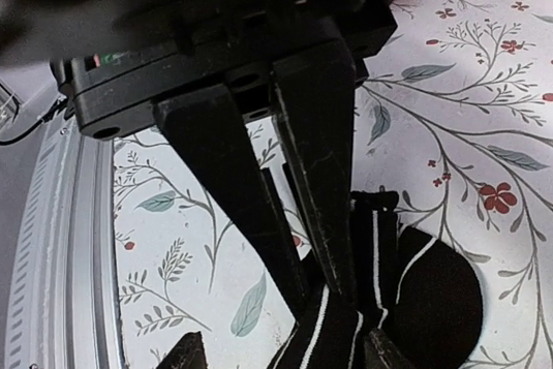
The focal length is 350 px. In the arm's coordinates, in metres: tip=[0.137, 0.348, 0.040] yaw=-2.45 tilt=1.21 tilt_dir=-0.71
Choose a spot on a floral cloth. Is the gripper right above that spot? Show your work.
Floral cloth: at (481, 101)
Spot straight below the gripper: (317, 362)
Gap right in the image ≈ 0.097 m
Gap up in the image ≈ 0.101 m
Image right, in the arm's axes = (cos(yaw), sin(yaw)) = (cos(-2.45), sin(-2.45)) = (-0.770, -0.638)
Image up, in the arm's axes = (-sin(yaw), cos(yaw)) = (0.638, -0.770)
Move = gap right × image right + gap up × image up = 0.097 × (-0.770, -0.638) + 0.101 × (0.638, -0.770) = (-0.010, -0.140) m
New position = tip + move = (0.137, 0.348) + (-0.010, -0.140) = (0.127, 0.208) m
Distance to move = √((-0.010)² + (-0.140)²) = 0.140 m
Lined up (within 0.02 m)? 0.140 ≥ 0.02, so no
